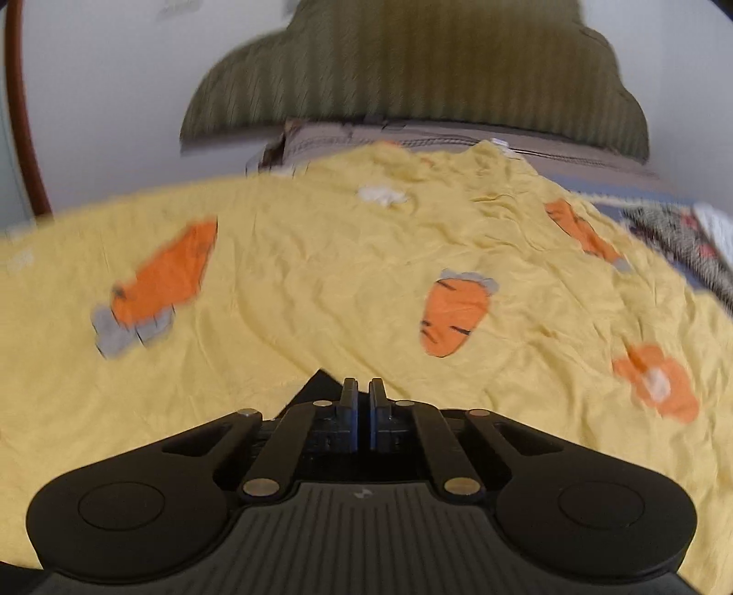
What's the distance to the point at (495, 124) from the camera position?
111.7 cm
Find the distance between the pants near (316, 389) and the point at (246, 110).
109.2 cm
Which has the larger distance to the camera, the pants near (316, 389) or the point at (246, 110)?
the point at (246, 110)
